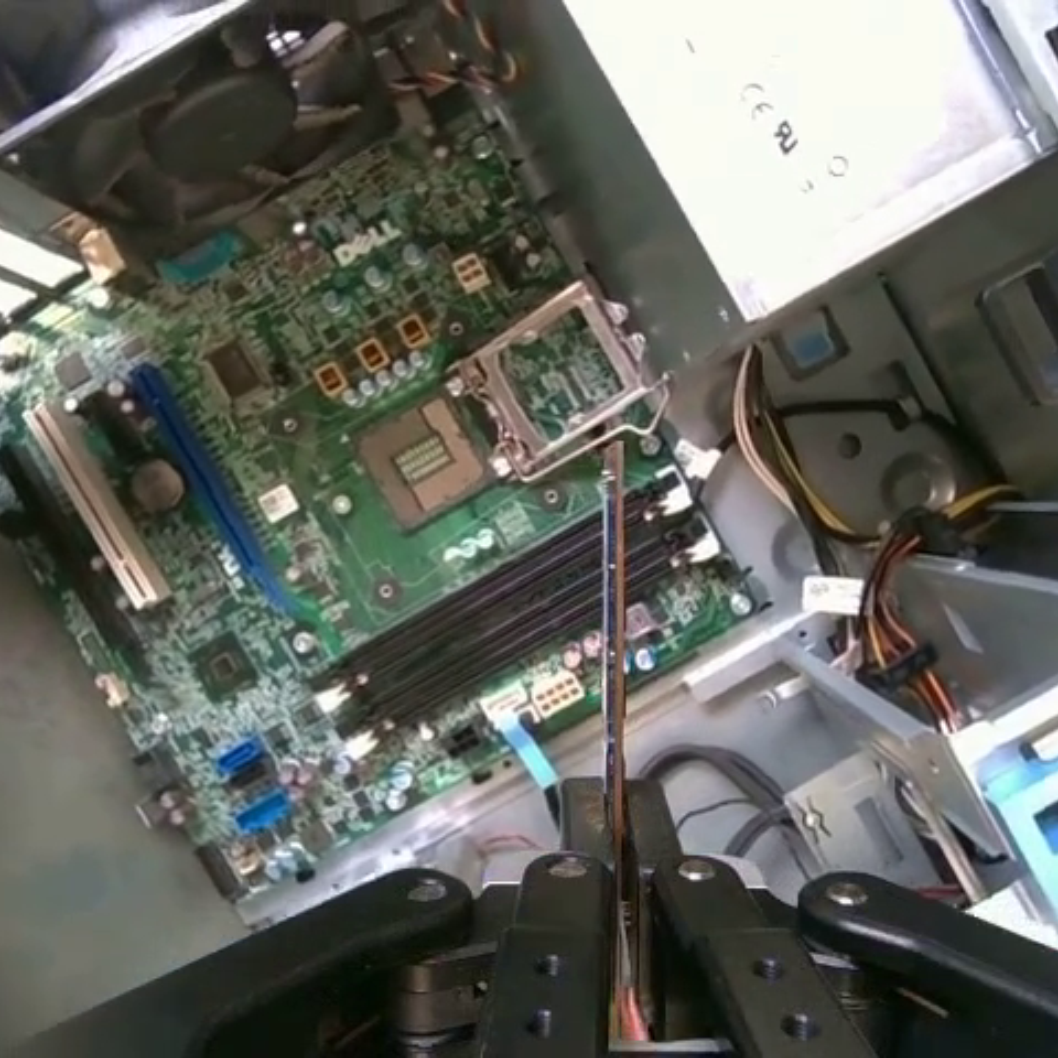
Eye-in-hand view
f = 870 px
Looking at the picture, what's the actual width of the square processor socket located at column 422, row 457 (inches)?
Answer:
1.6
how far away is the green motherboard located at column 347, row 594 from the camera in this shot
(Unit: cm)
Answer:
34.4
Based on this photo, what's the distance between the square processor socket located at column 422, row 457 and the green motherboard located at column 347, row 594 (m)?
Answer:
0.062
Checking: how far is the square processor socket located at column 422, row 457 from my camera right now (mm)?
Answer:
340
